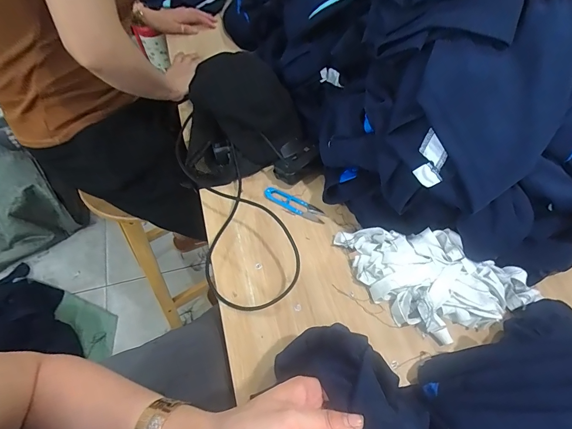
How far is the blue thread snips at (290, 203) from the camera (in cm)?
61.7
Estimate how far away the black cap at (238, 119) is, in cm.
64.6
